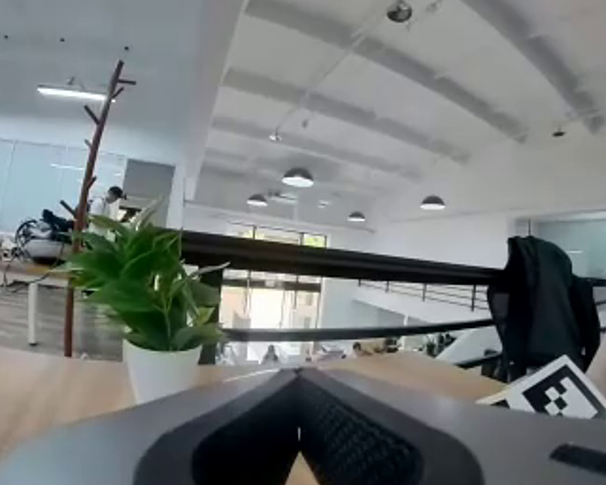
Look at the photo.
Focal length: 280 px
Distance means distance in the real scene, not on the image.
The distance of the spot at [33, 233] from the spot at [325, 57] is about 378cm.
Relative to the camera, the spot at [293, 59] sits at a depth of 356cm.
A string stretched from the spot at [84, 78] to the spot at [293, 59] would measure 369cm.
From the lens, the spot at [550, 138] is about 408cm away.
